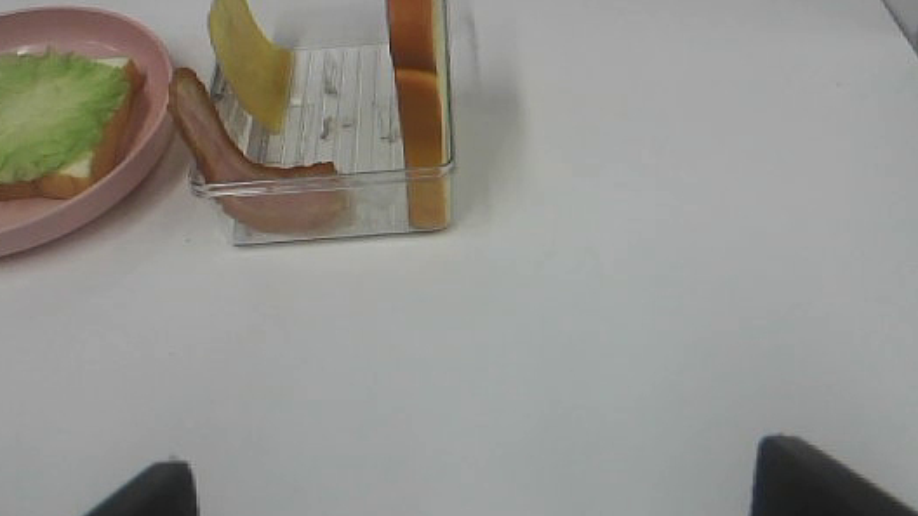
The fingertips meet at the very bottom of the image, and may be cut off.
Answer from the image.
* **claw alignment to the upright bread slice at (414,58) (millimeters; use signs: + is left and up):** (14, 28)
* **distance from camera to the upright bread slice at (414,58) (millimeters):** 387
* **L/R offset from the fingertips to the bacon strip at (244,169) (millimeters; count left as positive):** 100
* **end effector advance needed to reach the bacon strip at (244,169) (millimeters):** 323
